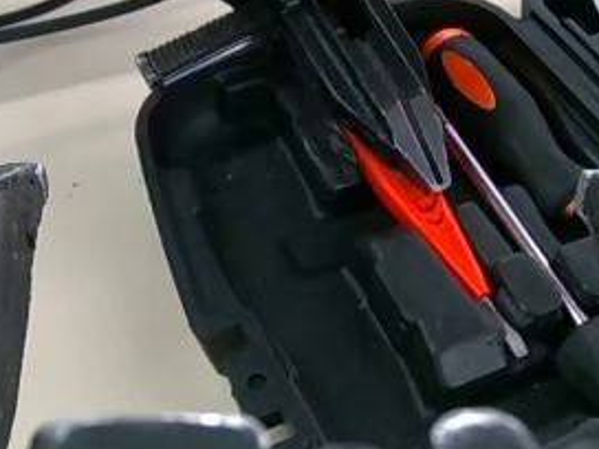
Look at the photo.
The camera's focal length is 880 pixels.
Operator: What's the grasp width for the screwdriver at column 494, row 111? Tell me briefly.
Robot: The width of the screwdriver at column 494, row 111 is 0.025 m.
Operator: Could you estimate how far the screwdriver at column 494, row 111 is from the camera? Tell me briefly.
Robot: Along the camera's viewing axis, the screwdriver at column 494, row 111 is 0.282 m out.
